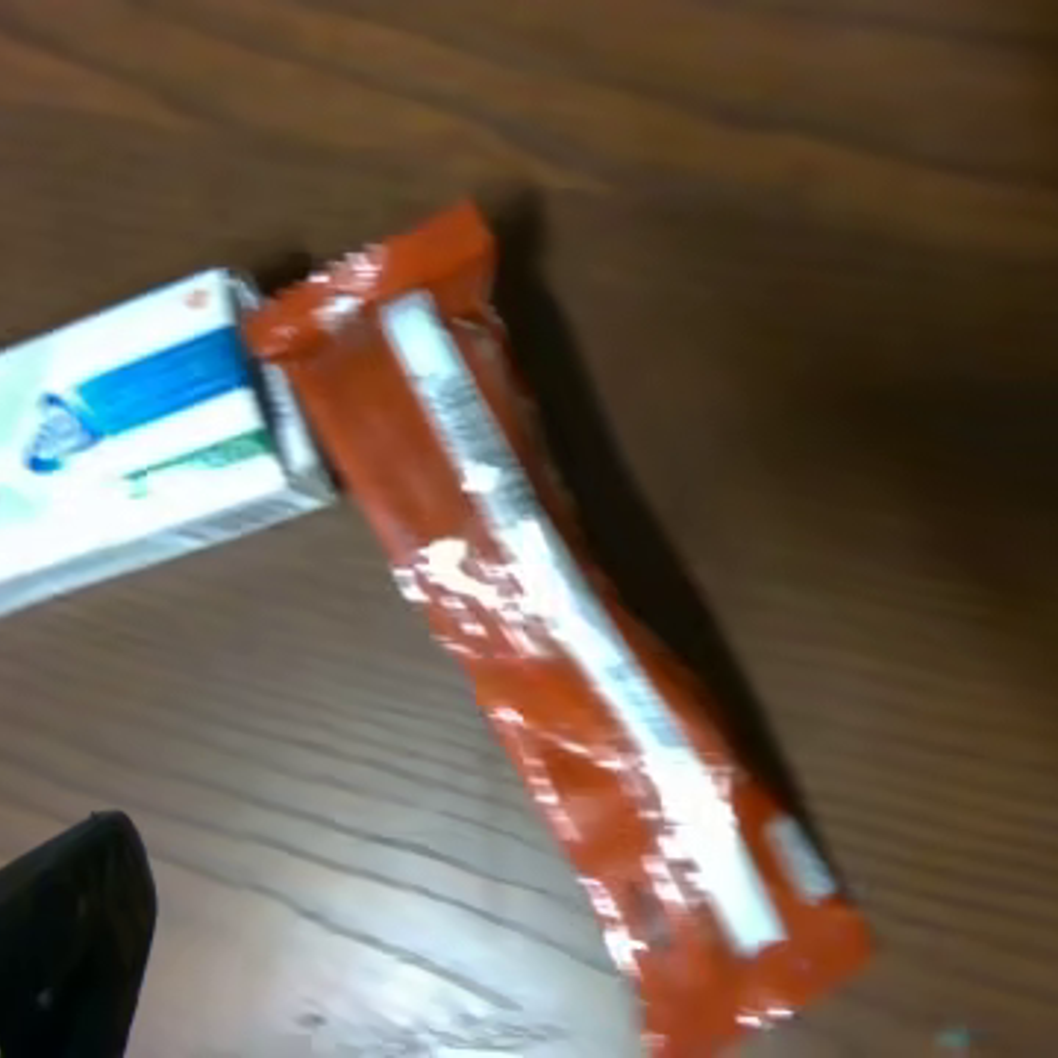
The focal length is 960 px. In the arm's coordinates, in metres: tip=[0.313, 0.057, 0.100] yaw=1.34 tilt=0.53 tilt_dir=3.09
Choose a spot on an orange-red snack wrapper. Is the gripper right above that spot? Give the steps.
Orange-red snack wrapper: at (559, 645)
Where the gripper would land: (656, 749)
Offset right in the image ≈ -0.018 m
Offset up in the image ≈ 0.019 m
Image right, in the arm's axes = (cos(yaw), sin(yaw)) = (cos(1.34), sin(1.34)) = (0.229, 0.973)
Image up, in the arm's axes = (-sin(yaw), cos(yaw)) = (-0.973, 0.229)
Move = offset right · image right + offset up · image up = -0.018 · (0.229, 0.973) + 0.019 · (-0.973, 0.229) = (-0.023, -0.013) m
Target = tip + move = (0.313, 0.057) + (-0.023, -0.013) = (0.290, 0.044) m
Distance to move = √((-0.023)² + (-0.013)²) = 0.026 m
Lined up (within 0.02 m)? 0.026 ≥ 0.02, so no
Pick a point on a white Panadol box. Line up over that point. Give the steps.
White Panadol box: at (13, 515)
Where the gripper would land: (656, 749)
Offset right in the image ≈ -0.134 m
Offset up in the image ≈ 0.045 m
Image right, in the arm's axes = (cos(yaw), sin(yaw)) = (cos(1.34), sin(1.34)) = (0.229, 0.973)
Image up, in the arm's axes = (-sin(yaw), cos(yaw)) = (-0.973, 0.229)
Move = offset right · image right + offset up · image up = -0.134 · (0.229, 0.973) + 0.045 · (-0.973, 0.229) = (-0.074, -0.120) m
Target = tip + move = (0.313, 0.057) + (-0.074, -0.120) = (0.239, -0.063) m
Distance to move = √((-0.074)² + (-0.120)²) = 0.141 m
Lined up before moving (within 0.02 m)? 0.141 ≥ 0.02, so no
